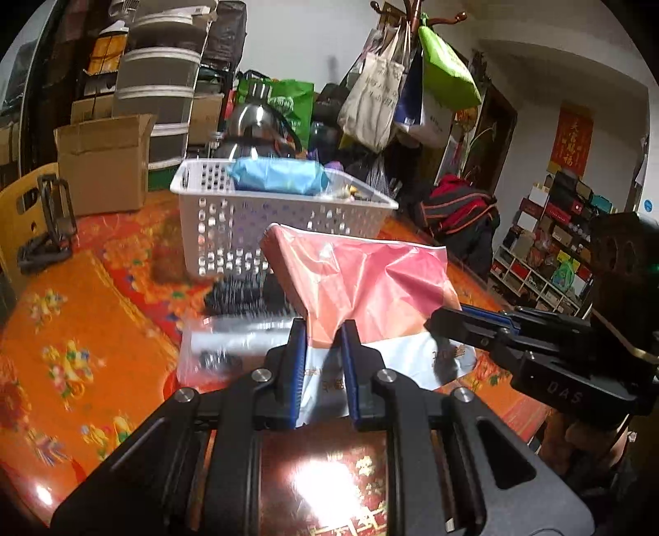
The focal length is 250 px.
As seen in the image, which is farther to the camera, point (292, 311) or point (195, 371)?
point (292, 311)

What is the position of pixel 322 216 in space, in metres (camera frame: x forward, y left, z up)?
(0.301, 0.000, 0.054)

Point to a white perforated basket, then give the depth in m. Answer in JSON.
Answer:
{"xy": [231, 231], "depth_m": 0.268}

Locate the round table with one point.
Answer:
(74, 313)

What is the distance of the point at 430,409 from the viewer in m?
0.07

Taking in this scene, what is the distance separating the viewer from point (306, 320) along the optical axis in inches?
5.06

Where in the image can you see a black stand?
(50, 231)

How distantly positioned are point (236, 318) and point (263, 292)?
4.9 centimetres

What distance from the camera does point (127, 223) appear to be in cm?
37.3

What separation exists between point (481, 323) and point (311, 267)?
0.360ft

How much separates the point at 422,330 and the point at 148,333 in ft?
0.83

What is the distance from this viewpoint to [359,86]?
0.81 m

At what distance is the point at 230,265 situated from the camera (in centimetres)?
29.8

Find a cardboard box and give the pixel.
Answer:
[103, 165]

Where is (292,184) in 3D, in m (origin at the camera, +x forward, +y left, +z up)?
(0.325, 0.040, 0.103)

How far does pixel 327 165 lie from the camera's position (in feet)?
2.43

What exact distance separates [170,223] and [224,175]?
13.7cm

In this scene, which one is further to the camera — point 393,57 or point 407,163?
point 407,163

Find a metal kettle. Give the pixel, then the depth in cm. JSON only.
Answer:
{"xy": [251, 128], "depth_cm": 46.0}

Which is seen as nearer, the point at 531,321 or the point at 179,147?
the point at 531,321

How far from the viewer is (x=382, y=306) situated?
14.6 cm

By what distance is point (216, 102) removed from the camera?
0.82 meters

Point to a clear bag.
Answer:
(231, 342)
